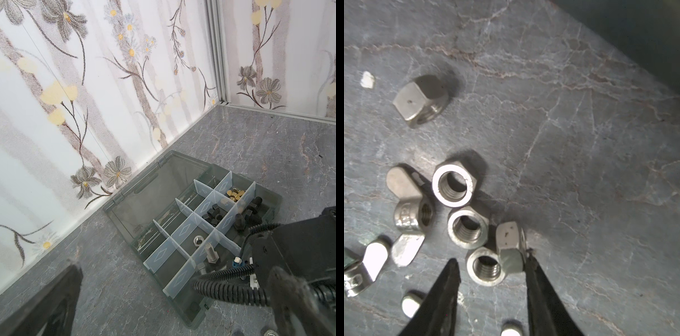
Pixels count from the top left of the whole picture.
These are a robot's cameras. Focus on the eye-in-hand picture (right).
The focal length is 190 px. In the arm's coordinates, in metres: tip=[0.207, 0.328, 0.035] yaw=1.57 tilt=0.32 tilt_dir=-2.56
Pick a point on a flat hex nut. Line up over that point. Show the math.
Flat hex nut: pixel (485, 273)
Going straight down, the gripper lands at: (493, 247)
Gap right in the image ≈ -0.005 m
Gap up in the image ≈ -0.018 m
Image right, in the arm's axes = (cos(yaw), sin(yaw)) = (cos(1.57), sin(1.57)) = (0.001, 1.000)
Image up, in the arm's axes = (-sin(yaw), cos(yaw)) = (-1.000, 0.001)
Move = gap right * image right + gap up * image up = -0.005 * (0.001, 1.000) + (-0.018) * (-1.000, 0.001) = (0.018, -0.005) m
Target = tip + move = (0.207, 0.328) + (0.018, -0.005) = (0.225, 0.323) m
Distance to move = sqrt(0.018^2 + (-0.005)^2) = 0.019 m
Lined up before the move (within 0.02 m)? 0.019 < 0.02, so yes
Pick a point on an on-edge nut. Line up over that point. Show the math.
On-edge nut: pixel (508, 241)
Going straight down, the gripper lands at: (493, 247)
Gap right in the image ≈ 0.009 m
Gap up in the image ≈ 0.012 m
Image right, in the arm's axes = (cos(yaw), sin(yaw)) = (cos(1.57), sin(1.57)) = (0.001, 1.000)
Image up, in the arm's axes = (-sin(yaw), cos(yaw)) = (-1.000, 0.001)
Move = gap right * image right + gap up * image up = 0.009 * (0.001, 1.000) + 0.012 * (-1.000, 0.001) = (-0.012, 0.009) m
Target = tip + move = (0.207, 0.328) + (-0.012, 0.009) = (0.195, 0.337) m
Distance to move = sqrt((-0.012)^2 + 0.009^2) = 0.015 m
Lined up before the move (within 0.02 m)? 0.015 < 0.02, so yes
